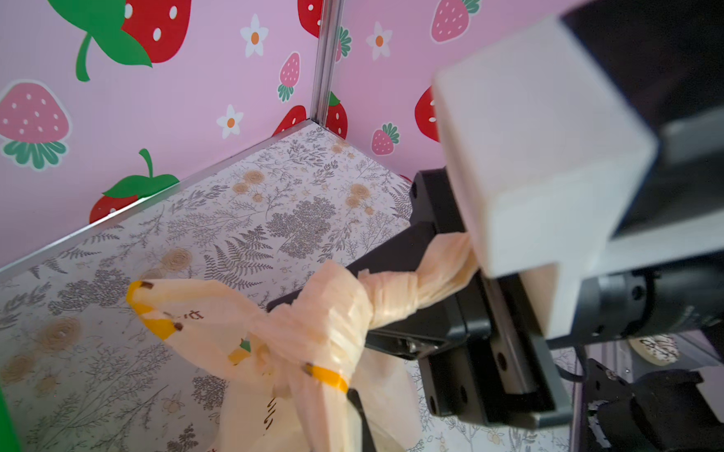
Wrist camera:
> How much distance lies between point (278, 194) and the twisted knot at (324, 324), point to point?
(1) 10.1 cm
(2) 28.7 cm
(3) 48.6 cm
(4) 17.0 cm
3
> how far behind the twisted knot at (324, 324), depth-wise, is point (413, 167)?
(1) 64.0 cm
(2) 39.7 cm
1
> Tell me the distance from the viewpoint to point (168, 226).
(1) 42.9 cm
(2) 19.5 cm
1
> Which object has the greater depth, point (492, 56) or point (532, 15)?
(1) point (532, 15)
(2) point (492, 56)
1
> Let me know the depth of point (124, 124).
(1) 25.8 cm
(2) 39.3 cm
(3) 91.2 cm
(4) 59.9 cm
2
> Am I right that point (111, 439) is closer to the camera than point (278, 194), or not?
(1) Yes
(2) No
1
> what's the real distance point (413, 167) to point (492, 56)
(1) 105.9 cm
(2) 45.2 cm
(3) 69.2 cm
3
